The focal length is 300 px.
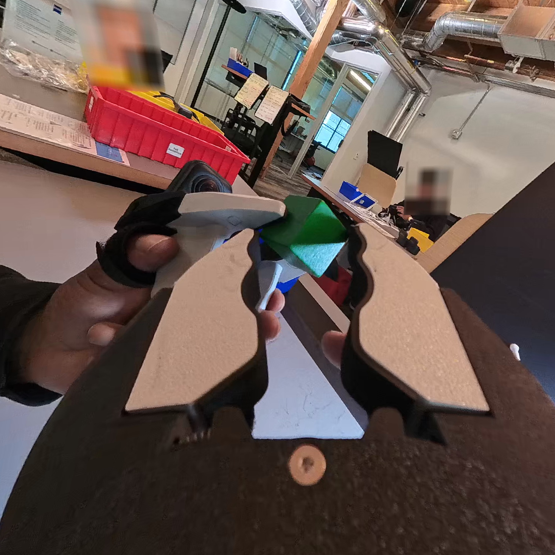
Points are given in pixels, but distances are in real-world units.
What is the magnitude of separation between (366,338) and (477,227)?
1.812 feet

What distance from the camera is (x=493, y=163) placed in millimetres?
3900

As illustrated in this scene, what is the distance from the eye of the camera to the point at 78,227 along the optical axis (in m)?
0.554

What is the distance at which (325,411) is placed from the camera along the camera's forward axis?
46.4 cm

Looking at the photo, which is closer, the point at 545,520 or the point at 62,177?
the point at 545,520

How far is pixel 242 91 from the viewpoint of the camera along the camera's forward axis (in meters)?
2.931

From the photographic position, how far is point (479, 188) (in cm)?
403.1

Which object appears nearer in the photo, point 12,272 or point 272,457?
point 272,457

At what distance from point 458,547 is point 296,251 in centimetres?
9.5

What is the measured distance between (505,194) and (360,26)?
300.7cm

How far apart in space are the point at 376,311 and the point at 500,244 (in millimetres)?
525

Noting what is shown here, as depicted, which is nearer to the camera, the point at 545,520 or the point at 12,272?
the point at 545,520

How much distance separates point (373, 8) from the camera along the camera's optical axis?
11.535 ft

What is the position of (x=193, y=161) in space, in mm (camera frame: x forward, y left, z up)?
(252, 68, 97)

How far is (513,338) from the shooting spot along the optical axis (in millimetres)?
415

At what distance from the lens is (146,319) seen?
3.44 inches

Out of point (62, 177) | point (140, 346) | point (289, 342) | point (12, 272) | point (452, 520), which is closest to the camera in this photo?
point (452, 520)

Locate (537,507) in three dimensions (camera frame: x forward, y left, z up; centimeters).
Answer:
(4.7, -4.1, -3.6)

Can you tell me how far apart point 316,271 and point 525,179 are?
4971 millimetres

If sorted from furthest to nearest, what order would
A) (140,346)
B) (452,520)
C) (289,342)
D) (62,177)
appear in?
(62,177) > (289,342) > (140,346) > (452,520)

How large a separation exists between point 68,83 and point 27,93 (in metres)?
0.224

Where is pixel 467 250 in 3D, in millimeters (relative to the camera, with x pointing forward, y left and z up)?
(496, -334, 49)

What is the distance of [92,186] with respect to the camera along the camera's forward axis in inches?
27.08
